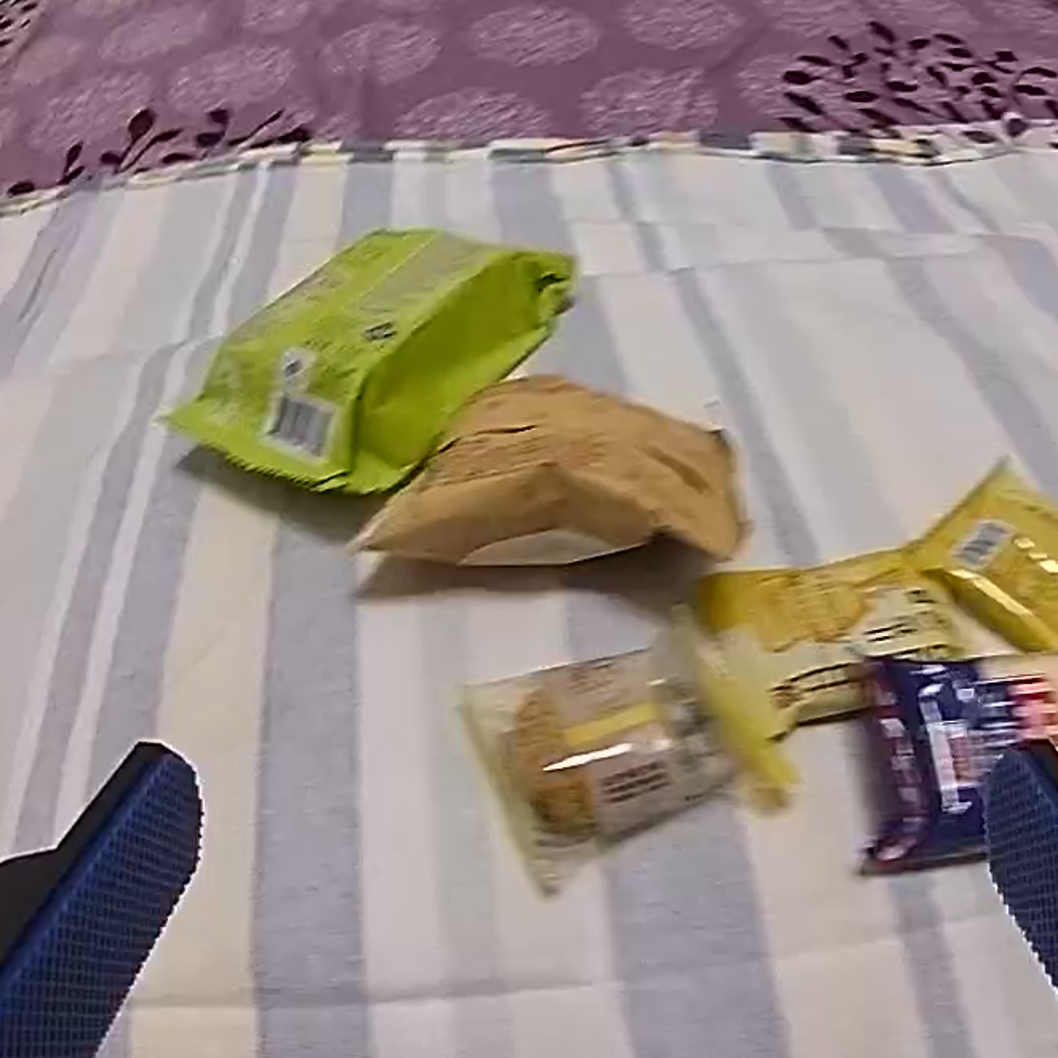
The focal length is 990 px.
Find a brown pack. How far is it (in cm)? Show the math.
Pixel: (545, 473)
Edge pixels: (422, 470), (734, 470)
Apparent span = 734 − 422 = 312 px
Real span ≈ 8.4 cm
Depth = focal length × real span / apparent span = 990 × 8.4 / 312 = 26.7 cm
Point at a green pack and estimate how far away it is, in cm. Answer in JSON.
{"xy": [341, 387], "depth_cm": 29.2}
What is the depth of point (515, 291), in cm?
35.2
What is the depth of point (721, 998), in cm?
19.7
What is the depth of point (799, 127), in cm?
60.7
